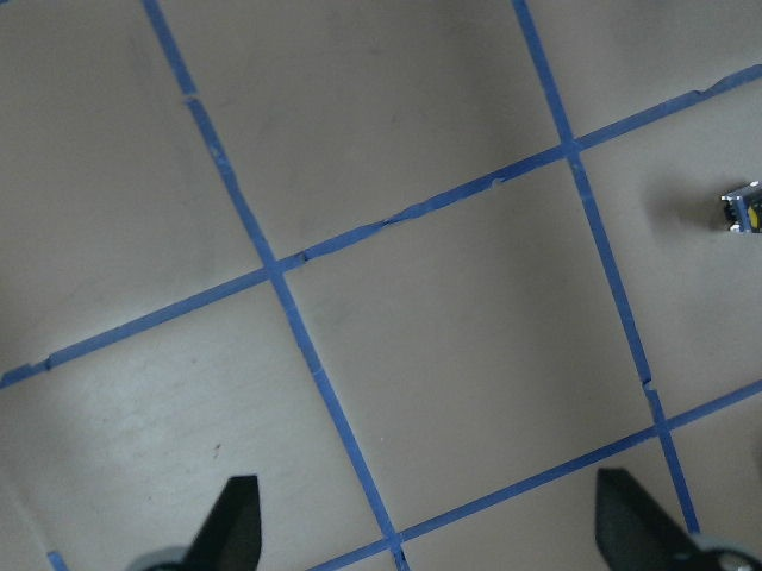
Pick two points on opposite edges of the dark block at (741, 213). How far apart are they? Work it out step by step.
True size ≈ 3.5 cm
Edges: (741, 187), (741, 232)
Size in pixels = 232 - 187 = 45 px
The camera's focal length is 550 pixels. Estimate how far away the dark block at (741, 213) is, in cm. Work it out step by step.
Depth = focal length · true size / size in pixels = 550 · 3.5 / 45 = 42.8 cm
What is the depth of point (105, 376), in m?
0.412
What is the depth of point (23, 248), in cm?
39.3
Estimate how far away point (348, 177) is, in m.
0.404
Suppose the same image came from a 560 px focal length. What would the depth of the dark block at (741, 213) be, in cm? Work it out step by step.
Depth = focal length · true size / size in pixels = 560 · 3.5 / 45 = 43.6 cm
